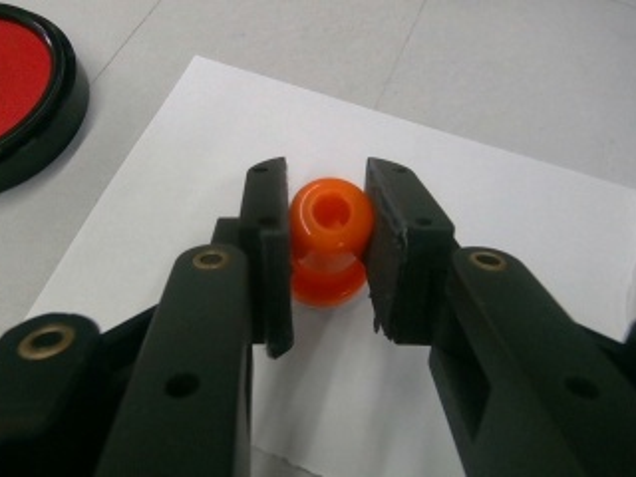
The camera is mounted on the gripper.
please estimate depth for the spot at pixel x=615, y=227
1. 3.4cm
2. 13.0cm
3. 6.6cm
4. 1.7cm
2.
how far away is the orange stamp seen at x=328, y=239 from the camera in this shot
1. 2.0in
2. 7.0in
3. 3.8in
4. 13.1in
3.
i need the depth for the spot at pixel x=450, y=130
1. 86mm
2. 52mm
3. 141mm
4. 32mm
3.
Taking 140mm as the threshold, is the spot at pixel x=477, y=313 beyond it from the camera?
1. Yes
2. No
2.
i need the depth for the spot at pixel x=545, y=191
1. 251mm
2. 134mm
2.
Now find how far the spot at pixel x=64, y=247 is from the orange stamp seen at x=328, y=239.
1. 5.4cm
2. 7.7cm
2.
